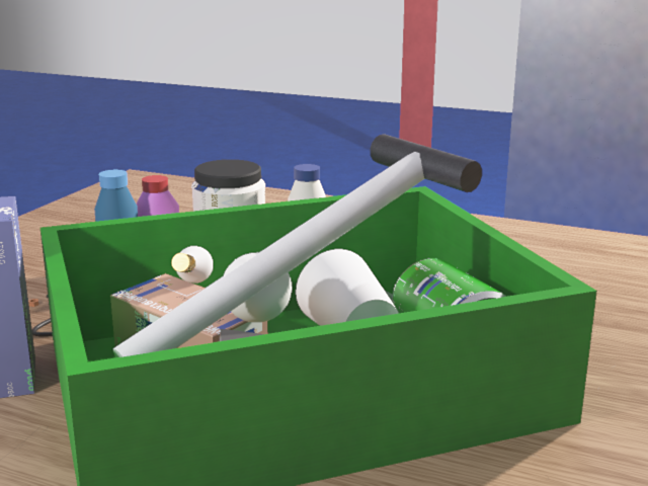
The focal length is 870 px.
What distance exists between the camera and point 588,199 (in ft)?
6.945

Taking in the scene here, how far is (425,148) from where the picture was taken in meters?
0.744

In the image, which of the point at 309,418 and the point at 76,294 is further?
the point at 76,294

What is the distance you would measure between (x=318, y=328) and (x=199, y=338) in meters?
0.129

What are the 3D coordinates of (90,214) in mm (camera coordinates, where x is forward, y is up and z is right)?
(1227, 41, -329)

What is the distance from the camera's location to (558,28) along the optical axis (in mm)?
2017

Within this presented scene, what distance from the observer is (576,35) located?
6.584ft

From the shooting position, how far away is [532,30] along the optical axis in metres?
2.042

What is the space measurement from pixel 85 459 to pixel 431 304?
1.024ft

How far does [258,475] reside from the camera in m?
0.626

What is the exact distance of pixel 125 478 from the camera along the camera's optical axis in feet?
1.932

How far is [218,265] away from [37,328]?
193 mm

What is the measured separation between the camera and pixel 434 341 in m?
0.641

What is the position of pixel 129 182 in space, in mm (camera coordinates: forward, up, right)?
(1374, 95, -308)

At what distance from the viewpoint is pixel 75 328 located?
2.012 feet

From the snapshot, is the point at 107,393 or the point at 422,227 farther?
the point at 422,227

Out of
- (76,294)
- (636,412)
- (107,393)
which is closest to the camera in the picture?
(107,393)

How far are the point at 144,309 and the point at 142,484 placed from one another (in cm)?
18.1

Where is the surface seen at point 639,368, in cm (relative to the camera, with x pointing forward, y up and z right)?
(81.2, -11.7, 29.4)

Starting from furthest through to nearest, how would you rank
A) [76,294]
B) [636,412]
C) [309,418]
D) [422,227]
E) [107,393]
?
[422,227], [76,294], [636,412], [309,418], [107,393]

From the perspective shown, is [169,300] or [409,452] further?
[169,300]

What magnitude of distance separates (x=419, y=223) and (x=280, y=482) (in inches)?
15.07

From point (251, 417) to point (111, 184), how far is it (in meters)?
0.425
